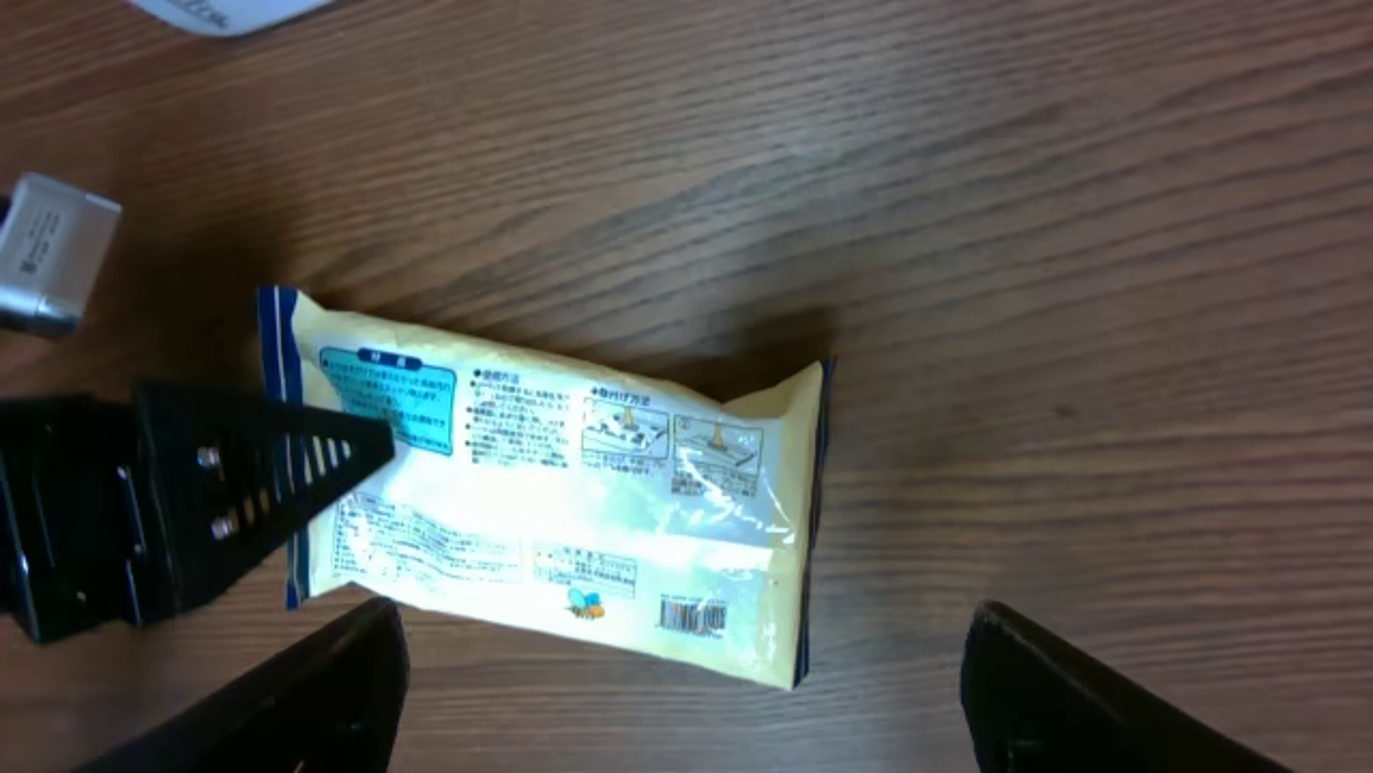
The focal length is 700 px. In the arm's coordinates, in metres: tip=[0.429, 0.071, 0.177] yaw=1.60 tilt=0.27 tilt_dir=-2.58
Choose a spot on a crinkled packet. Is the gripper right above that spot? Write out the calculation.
Crinkled packet: at (588, 505)
Where the gripper would land: (743, 396)
Error right in the image: about -0.054 m
Error up in the image: about -0.041 m
Image right, in the arm's axes = (cos(yaw), sin(yaw)) = (cos(1.60), sin(1.60)) = (-0.029, 1.000)
Image up, in the arm's axes = (-sin(yaw), cos(yaw)) = (-1.000, -0.029)
Move = error right * image right + error up * image up = -0.054 * (-0.029, 1.000) + (-0.041) * (-1.000, -0.029) = (0.043, -0.053) m
New position = tip + move = (0.429, 0.071) + (0.043, -0.053) = (0.472, 0.018) m
Distance to move = sqrt(0.043^2 + (-0.053)^2) = 0.068 m
Lined up (within 0.02 m)? 0.068 >= 0.02, so no
